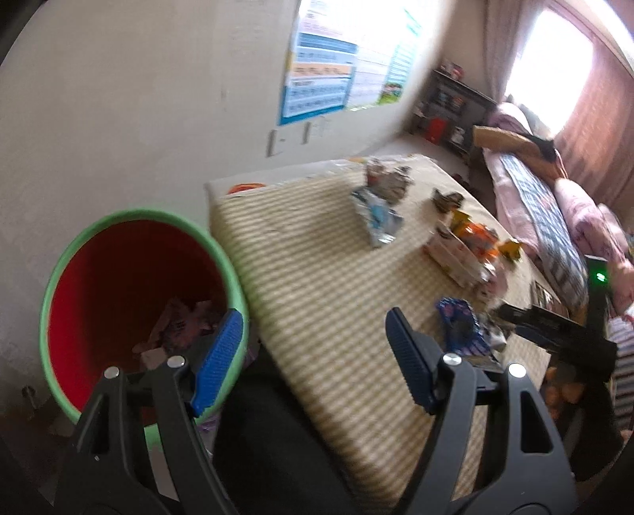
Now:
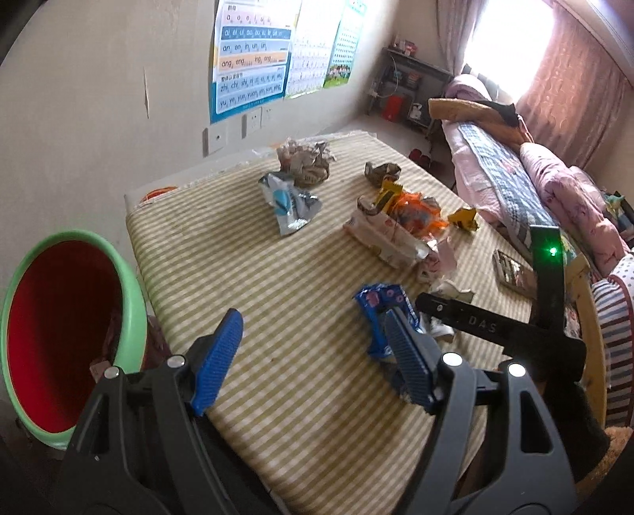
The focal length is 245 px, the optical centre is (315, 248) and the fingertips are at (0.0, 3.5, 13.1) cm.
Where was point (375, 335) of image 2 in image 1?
[449, 341]
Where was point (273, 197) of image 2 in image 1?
[369, 211]
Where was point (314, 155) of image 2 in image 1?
[399, 177]
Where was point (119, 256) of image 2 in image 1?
[216, 244]
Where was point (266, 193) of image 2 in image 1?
[358, 205]
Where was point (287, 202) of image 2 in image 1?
[382, 218]
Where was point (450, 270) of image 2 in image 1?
[502, 293]
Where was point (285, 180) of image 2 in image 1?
[379, 196]
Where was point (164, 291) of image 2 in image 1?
[266, 285]
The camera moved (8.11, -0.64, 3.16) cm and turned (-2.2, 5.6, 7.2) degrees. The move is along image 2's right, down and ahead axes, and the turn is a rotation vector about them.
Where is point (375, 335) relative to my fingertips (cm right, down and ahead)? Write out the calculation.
Same point in image 1: (449, 341)
Lens distortion: too large to triangulate
Estimated depth ≈ 20.7 cm
Right of the camera ≈ 5.5 cm
Down from the camera ≈ 7.9 cm
Offset = (right, down, depth) − fingertips = (5.5, 7.9, 20.7) − (0.0, 3.5, 13.1) = (5.5, 4.4, 7.6) cm
Is that point where the fingertips would close? no
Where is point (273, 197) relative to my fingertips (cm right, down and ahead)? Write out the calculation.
Same point in image 1: (369, 211)
Lens distortion: small
With the camera's turn undone = (369, 211) rotated by (2.2, -5.6, -7.2) degrees = (339, 197)
Disparity in x = 339 − 273 = 66 px
Pixels from centre = 339 − 315 = 24 px
Depth = (focal length × move right − pixels from centre × move ahead) / disparity = (245 × 8.11 − 24 × 3.16) / 66 = (1986.95 − 75.84) / 66 = 1911.11 / 66 = 29.0 cm
Right of the camera ≈ -5.1 cm
Down from the camera ≈ -6.2 cm
Offset = (right, down, depth) − fingertips = (-5.1, -6.2, 29.0) − (0.0, 3.5, 13.1) = (-5.1, -9.7, 15.9) cm
Is that point where the fingertips would close? no
